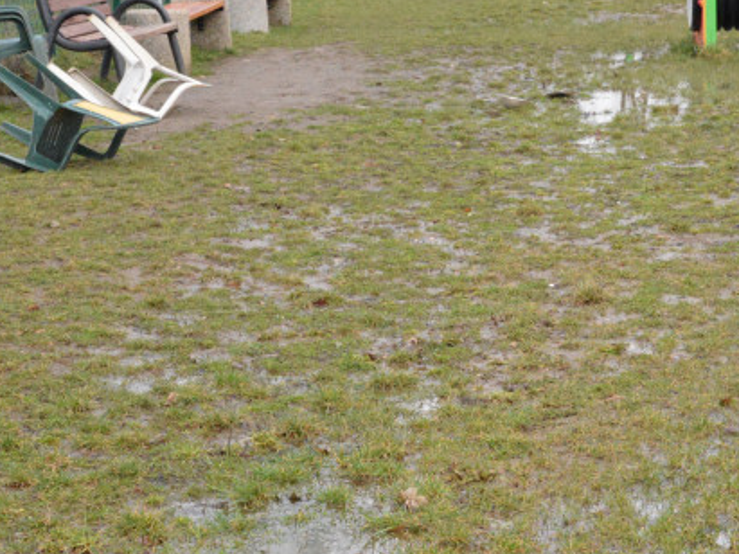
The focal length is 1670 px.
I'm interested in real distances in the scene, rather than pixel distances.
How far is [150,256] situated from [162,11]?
7.10m

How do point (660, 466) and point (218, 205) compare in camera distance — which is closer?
point (660, 466)

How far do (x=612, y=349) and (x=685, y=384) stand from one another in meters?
0.54

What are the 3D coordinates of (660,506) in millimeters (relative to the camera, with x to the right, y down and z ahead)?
(831, 657, 4718)

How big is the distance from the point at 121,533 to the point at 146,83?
7.78 metres

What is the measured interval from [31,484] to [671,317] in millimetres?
2715

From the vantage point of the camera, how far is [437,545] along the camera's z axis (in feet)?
14.9

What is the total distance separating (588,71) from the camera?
14923mm

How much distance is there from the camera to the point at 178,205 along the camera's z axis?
9.51 meters

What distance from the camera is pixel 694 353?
6144 millimetres

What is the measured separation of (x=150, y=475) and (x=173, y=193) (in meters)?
4.80

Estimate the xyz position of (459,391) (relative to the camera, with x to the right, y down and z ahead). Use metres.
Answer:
(0.32, 0.40, 5.90)

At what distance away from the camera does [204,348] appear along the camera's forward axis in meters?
6.63

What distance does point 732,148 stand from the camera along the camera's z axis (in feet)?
34.5

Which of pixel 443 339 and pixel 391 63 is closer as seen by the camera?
pixel 443 339

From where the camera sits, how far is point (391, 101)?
44.5 ft

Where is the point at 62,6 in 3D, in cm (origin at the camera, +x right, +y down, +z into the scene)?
(-252, -223, 1422)

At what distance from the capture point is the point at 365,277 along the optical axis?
7.67 metres

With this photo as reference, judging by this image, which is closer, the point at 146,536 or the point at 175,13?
the point at 146,536

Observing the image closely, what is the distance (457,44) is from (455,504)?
1315cm

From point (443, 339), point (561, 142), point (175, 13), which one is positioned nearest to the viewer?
point (443, 339)

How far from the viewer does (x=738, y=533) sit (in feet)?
14.7

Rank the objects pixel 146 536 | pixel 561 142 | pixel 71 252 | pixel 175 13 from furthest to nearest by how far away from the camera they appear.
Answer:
pixel 175 13 > pixel 561 142 > pixel 71 252 > pixel 146 536
